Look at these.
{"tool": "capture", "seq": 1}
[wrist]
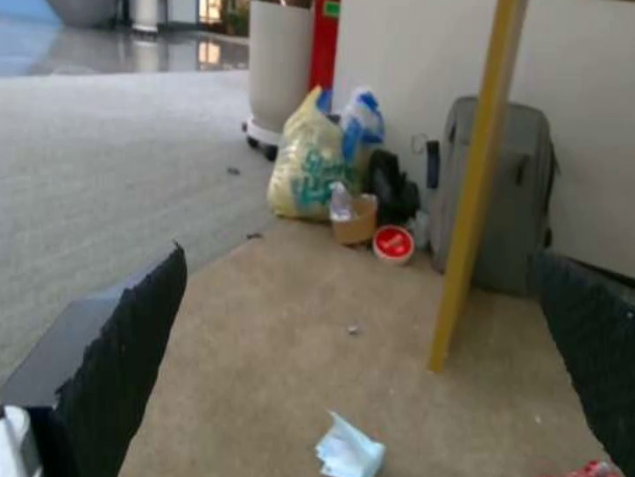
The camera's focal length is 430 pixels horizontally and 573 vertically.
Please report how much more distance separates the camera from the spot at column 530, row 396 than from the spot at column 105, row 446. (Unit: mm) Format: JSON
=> {"estimate_mm": 705}
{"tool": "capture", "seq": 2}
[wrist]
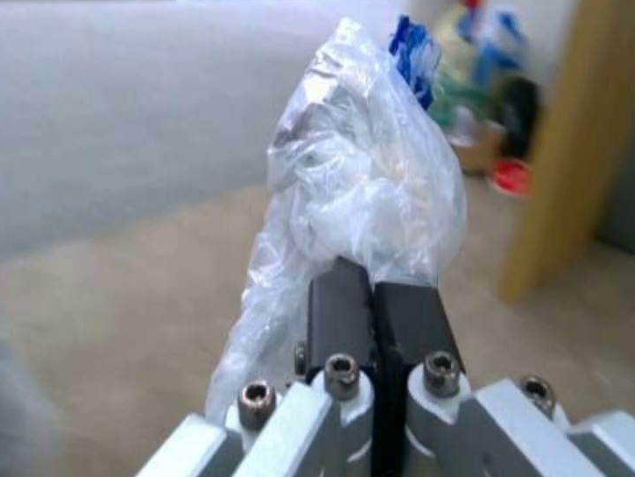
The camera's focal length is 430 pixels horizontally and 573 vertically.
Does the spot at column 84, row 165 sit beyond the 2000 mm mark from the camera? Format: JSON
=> {"estimate": false}
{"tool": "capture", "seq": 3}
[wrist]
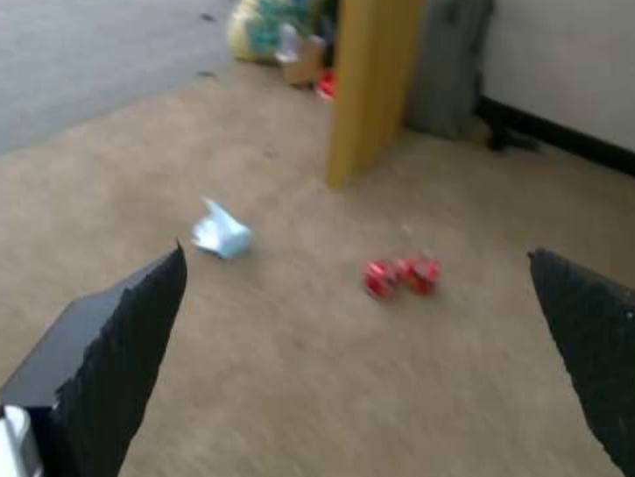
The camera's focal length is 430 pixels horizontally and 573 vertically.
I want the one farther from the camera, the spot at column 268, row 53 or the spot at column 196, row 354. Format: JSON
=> {"estimate": "spot at column 268, row 53"}
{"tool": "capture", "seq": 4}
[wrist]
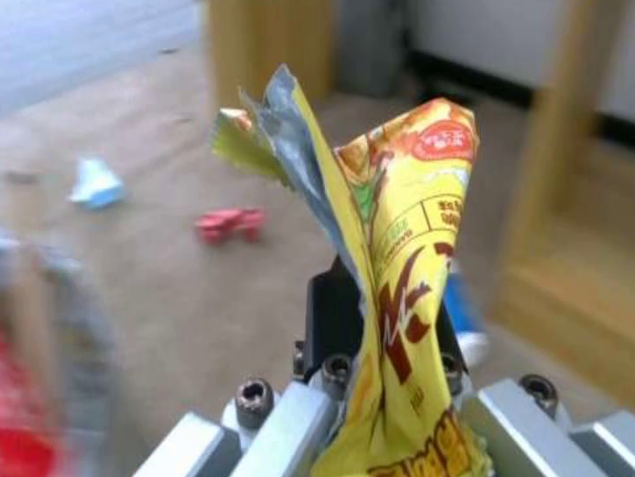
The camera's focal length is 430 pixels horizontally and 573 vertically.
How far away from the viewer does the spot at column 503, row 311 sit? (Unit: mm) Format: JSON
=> {"estimate_mm": 624}
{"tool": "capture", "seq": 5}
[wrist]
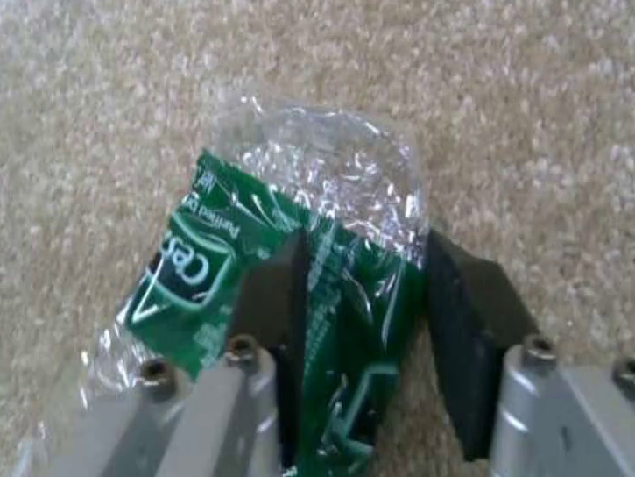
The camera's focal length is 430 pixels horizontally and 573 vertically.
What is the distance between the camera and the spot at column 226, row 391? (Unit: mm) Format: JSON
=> {"estimate_mm": 75}
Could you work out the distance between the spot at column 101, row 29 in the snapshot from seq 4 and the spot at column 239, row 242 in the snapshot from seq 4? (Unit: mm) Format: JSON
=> {"estimate_mm": 1219}
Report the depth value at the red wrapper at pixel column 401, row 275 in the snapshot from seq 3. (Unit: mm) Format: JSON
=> {"estimate_mm": 710}
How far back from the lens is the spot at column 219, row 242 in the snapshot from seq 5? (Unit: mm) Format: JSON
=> {"estimate_mm": 132}
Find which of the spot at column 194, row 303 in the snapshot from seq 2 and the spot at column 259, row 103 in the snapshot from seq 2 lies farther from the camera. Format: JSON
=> {"estimate": "spot at column 259, row 103 in the snapshot from seq 2"}
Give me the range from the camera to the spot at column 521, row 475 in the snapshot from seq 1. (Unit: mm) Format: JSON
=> {"estimate_mm": 630}
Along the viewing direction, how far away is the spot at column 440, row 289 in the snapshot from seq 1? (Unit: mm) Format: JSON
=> {"estimate_mm": 1097}
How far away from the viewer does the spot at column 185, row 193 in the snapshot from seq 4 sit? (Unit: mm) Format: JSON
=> {"estimate_mm": 905}
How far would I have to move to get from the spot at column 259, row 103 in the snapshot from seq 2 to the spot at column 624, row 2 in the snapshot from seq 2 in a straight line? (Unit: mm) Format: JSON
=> {"estimate_mm": 1119}
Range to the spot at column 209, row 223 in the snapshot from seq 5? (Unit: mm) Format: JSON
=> {"estimate_mm": 132}
